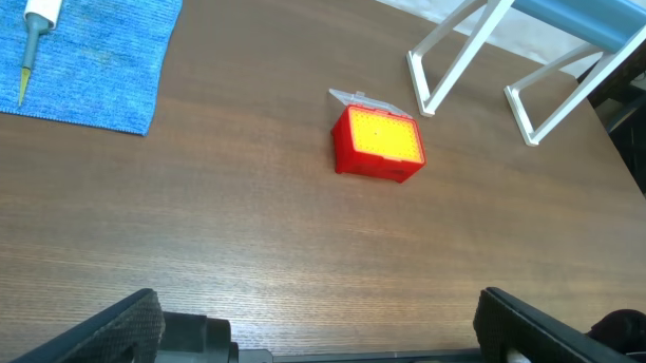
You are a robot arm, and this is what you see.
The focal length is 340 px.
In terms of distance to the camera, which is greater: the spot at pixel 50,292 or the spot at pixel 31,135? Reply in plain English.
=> The spot at pixel 31,135, it's more distant.
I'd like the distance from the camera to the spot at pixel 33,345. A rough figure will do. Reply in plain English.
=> I'd say 28 cm.
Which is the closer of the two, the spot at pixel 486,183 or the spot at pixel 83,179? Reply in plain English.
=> The closer one is the spot at pixel 83,179.
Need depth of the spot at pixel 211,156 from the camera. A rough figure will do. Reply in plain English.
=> That's 44 cm.
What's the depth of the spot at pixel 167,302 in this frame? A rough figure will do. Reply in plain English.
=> It's 34 cm away.
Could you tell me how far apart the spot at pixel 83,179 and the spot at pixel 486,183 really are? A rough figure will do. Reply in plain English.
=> My estimate is 63 cm.
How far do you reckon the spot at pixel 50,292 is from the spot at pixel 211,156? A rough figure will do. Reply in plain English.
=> 22 cm
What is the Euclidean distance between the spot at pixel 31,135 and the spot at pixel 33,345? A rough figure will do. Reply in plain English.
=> Best guess: 22 cm.
